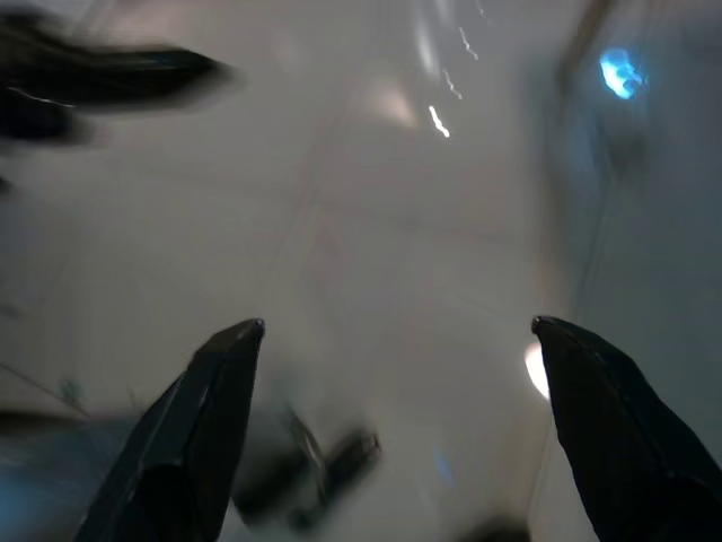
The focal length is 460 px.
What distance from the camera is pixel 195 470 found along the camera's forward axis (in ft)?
0.234

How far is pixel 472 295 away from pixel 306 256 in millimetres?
345

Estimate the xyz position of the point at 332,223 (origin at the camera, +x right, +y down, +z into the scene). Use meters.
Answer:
(-0.057, -0.090, 0.962)

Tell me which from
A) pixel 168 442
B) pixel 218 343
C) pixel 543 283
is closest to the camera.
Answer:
pixel 168 442

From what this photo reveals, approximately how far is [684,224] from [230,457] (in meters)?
0.950

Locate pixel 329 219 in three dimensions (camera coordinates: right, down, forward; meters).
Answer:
(-0.062, -0.098, 0.967)

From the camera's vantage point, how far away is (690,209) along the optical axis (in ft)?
2.657

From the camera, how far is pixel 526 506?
0.645 m

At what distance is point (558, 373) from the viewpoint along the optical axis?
103 millimetres

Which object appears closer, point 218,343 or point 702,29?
point 218,343

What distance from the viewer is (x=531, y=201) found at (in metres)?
0.869

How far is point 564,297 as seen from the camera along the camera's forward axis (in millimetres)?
800

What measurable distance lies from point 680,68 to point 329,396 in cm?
92.5

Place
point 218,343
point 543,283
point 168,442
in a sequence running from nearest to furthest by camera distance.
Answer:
point 168,442 < point 218,343 < point 543,283

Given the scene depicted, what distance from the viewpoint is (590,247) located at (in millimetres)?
818

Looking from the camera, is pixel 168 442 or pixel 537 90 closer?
pixel 168 442

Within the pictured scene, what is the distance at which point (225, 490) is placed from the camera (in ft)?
0.271

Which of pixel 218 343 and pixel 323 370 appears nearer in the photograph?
pixel 218 343

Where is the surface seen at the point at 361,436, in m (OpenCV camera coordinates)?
(0.004, 0.292, 0.774)

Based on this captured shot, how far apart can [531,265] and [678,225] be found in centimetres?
26.8

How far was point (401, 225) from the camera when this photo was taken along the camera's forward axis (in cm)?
91.6

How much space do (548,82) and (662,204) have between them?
33.9cm

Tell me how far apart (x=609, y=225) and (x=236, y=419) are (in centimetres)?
88.7
